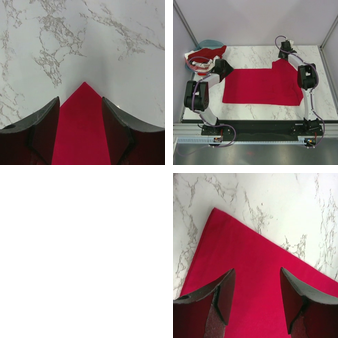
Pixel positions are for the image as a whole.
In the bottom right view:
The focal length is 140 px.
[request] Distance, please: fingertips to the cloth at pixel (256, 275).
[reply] 7.1 cm
